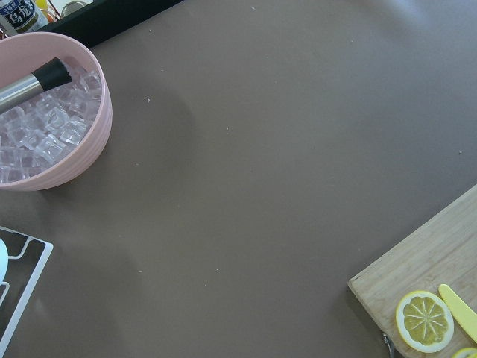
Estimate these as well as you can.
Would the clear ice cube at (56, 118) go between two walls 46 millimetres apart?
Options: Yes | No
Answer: Yes
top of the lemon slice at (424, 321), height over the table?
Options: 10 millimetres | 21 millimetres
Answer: 21 millimetres
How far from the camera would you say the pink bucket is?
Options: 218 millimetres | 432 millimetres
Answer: 432 millimetres
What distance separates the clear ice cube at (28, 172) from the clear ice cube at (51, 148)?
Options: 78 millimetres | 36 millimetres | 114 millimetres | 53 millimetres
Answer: 36 millimetres
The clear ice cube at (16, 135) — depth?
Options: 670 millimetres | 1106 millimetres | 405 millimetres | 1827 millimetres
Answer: 405 millimetres
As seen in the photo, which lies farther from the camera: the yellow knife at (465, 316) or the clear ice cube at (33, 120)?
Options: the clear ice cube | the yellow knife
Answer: the clear ice cube
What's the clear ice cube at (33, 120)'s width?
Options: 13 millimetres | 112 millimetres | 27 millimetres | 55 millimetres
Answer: 27 millimetres
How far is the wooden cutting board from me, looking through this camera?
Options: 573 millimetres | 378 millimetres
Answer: 378 millimetres
